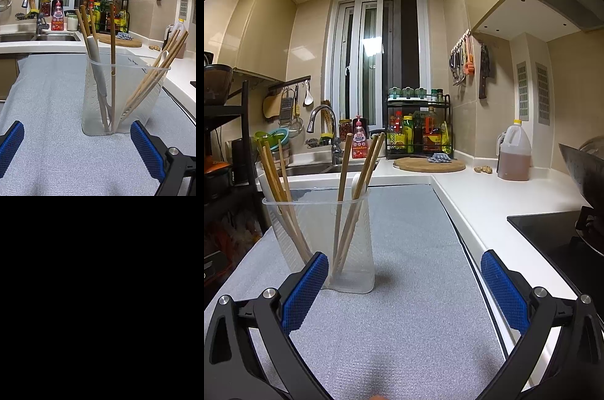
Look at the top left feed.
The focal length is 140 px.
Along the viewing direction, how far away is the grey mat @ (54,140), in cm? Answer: The depth is 25.1 centimetres.
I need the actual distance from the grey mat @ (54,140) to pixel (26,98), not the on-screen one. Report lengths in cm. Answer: Best guess: 15.8 centimetres.
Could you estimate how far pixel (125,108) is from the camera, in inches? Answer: Looks like 10.3 inches.
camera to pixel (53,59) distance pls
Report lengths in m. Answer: I'd say 0.576 metres.
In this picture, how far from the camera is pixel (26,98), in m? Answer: Roughly 0.338 metres.
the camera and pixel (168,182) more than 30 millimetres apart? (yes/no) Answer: yes
